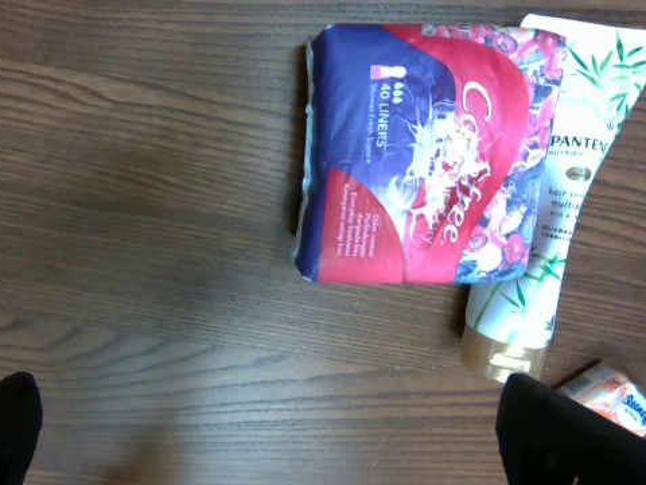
The gripper's remaining advance to be level with the pale snack packet at pixel (602, 390) is 15.5 centimetres.
The sideways correction needed to align the end effector with the pale snack packet at pixel (602, 390) is 23.8 centimetres right.
